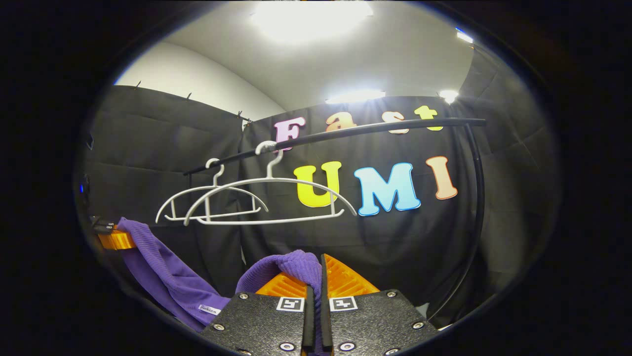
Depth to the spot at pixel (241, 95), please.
Around 164 cm.
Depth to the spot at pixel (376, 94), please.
Around 225 cm.
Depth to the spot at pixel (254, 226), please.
Around 109 cm.
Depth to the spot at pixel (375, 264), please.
Around 73 cm.
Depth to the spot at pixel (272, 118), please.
Around 132 cm.
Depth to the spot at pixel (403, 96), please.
Around 101 cm.
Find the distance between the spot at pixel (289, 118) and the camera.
I'd say 126 cm.
